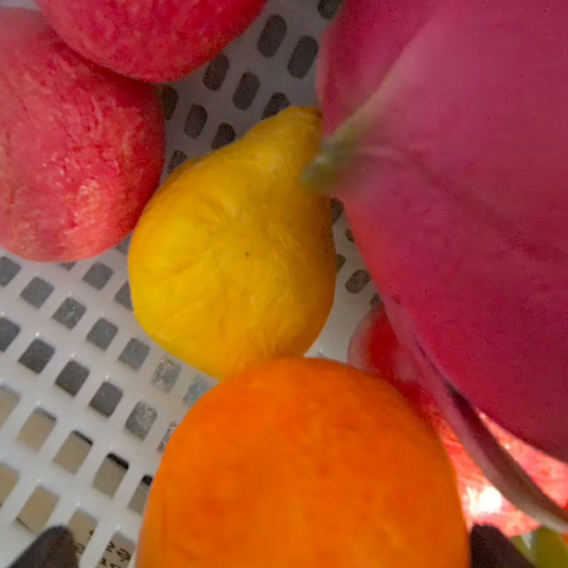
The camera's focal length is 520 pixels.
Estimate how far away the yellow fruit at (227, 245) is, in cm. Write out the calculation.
Physical size ≈ 4.7 cm
Opposite edges: (128, 256), (331, 235)
Size in pixels = √((331 - 128)² + (256 - 235)²) = 204 px
Distance from the camera = focal length · physical size / size in pixels = 520 · 4.7 / 204 = 12.0 cm
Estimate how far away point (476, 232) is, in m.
0.060
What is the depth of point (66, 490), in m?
0.123
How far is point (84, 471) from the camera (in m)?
0.126
